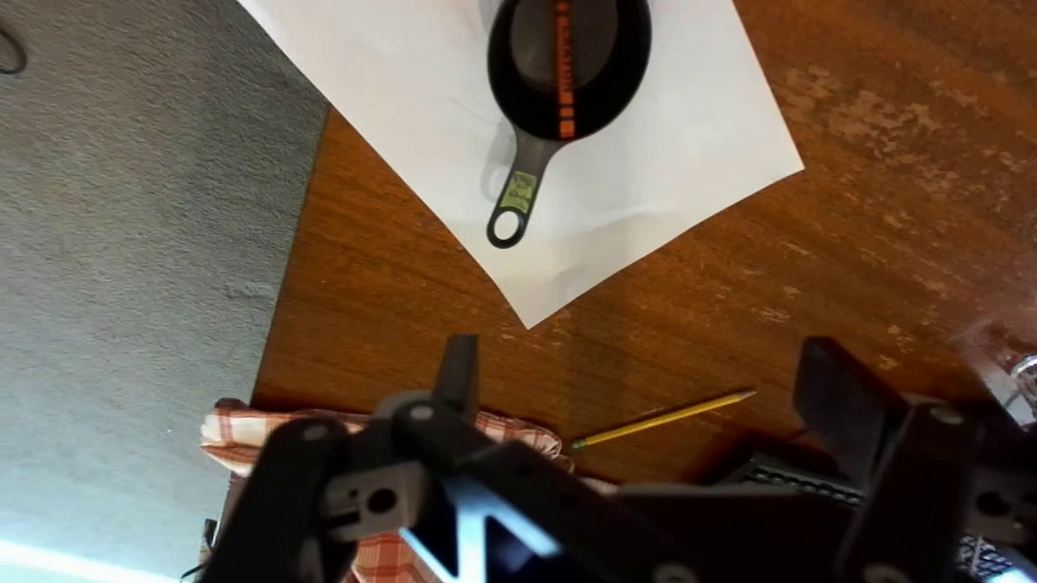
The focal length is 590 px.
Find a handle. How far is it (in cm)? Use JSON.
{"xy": [516, 199], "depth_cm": 35.3}
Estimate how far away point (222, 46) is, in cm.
103.1
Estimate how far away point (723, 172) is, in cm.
38.5
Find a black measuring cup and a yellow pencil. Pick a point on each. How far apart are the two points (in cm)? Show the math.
Black measuring cup: at (531, 83), depth ≈ 34.3 cm
Yellow pencil: at (722, 402), depth ≈ 52.1 cm
Gap in the image plane ≈ 27.5 cm
Depth gap = 52.1 − 34.3 = 17.8 cm
Total distance = √(gap in the image plane² + depth gap²) = √(27.5² + 17.8²) = 32.8 cm
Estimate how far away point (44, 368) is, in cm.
149.1
